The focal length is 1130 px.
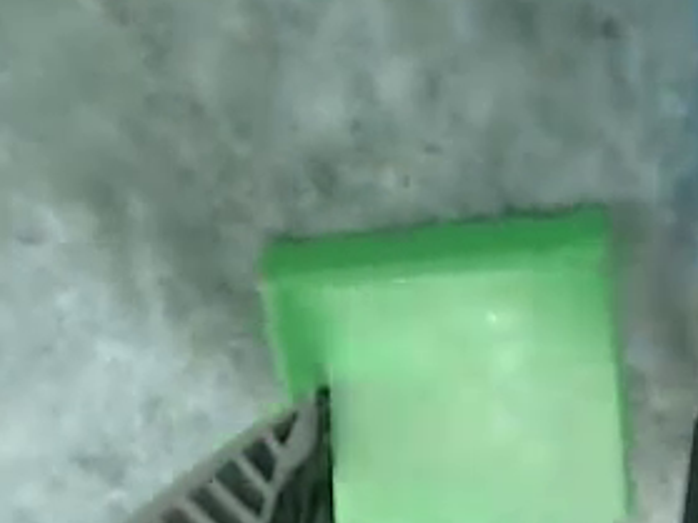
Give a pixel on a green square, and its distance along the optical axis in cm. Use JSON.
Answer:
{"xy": [459, 381], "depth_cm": 11.3}

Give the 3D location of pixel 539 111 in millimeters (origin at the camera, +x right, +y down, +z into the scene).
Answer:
(18, -15, 109)

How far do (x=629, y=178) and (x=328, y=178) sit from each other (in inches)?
1.18

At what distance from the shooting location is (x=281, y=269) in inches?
4.38

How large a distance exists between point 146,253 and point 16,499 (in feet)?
0.112

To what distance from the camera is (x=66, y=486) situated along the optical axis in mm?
128

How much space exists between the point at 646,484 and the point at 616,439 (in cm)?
1.8

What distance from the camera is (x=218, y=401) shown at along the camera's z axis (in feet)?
0.403

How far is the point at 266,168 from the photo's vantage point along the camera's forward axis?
111 mm

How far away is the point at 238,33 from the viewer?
0.105m

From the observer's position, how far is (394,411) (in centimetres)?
11.4

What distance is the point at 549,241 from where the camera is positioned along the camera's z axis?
0.108 m

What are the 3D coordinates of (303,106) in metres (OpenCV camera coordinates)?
(-0.004, -0.015, 0.108)

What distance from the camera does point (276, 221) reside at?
4.47 inches

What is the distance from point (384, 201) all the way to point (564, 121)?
1.9cm
